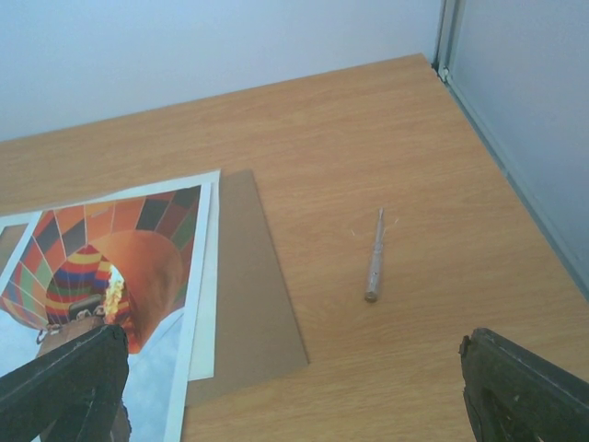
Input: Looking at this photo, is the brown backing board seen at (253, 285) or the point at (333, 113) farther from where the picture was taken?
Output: The point at (333, 113)
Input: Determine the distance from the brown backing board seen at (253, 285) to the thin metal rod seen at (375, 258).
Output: 15 cm
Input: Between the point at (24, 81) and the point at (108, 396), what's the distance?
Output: 77 cm
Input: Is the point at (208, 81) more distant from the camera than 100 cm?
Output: Nope
